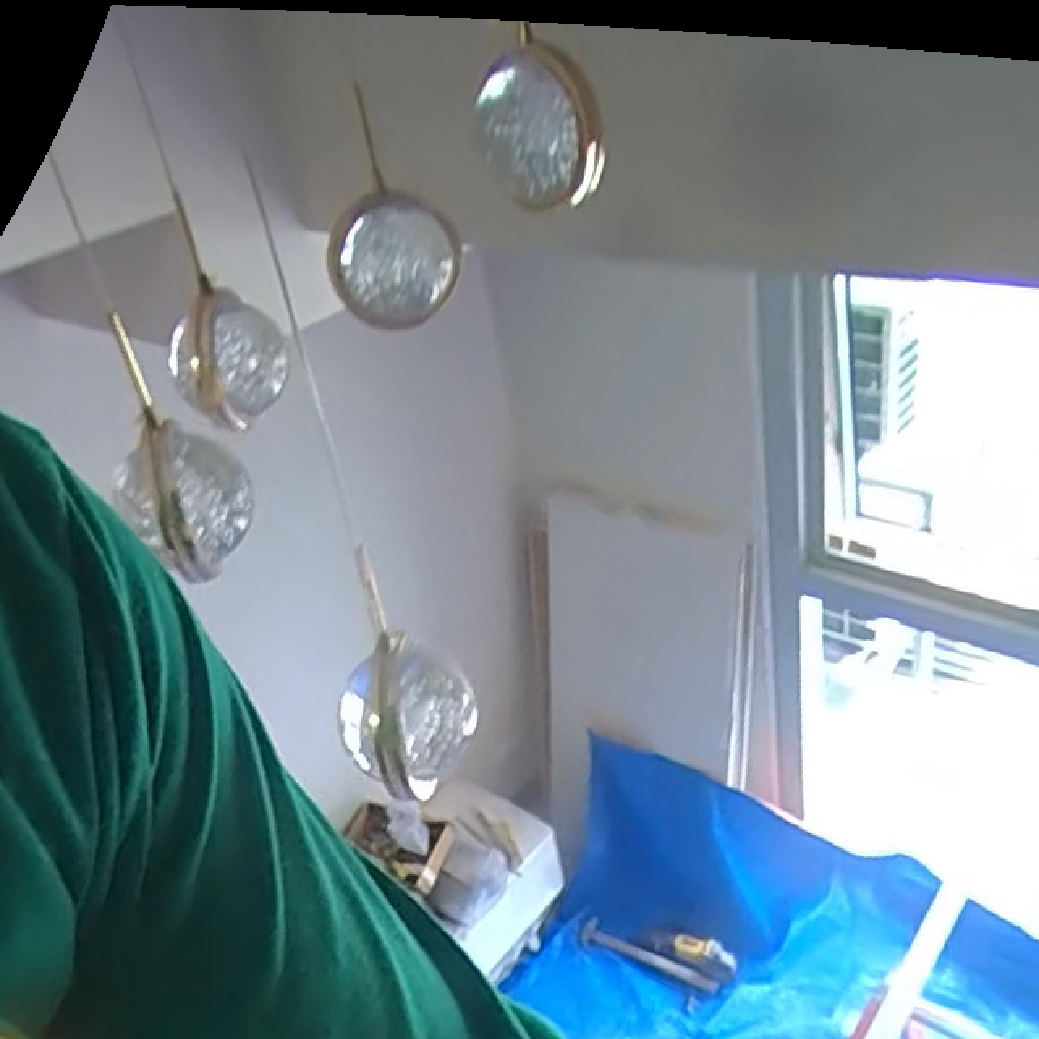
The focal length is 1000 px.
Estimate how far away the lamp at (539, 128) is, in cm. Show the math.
Opposite edges: (519, 21), (552, 209)
Physical span ≈ 13.7 cm
Apparent span = √((552 − 519)² + (209 − 21)²) = 191 px
Distance from the camera = focal length × physical span ÷ apparent span = 1000 × 13.7 ÷ 191 = 71.7 cm
